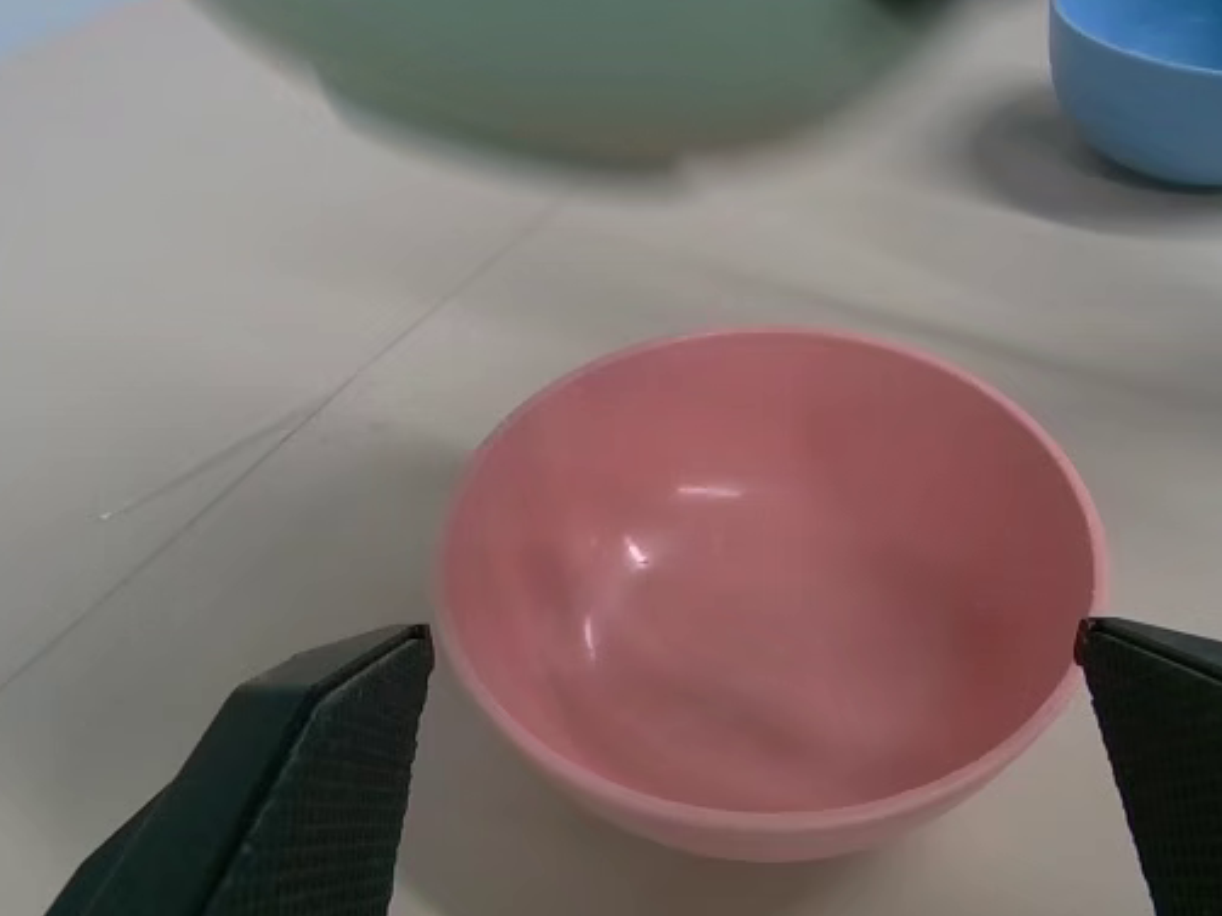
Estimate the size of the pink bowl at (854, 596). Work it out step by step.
Physical size ~ 12.3 cm
Endpoints: (438, 596), (1099, 596)
Apparent size = 1099 - 438 = 661 px
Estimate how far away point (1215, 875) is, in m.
0.077
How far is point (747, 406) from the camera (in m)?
0.242
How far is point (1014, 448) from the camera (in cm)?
20.5
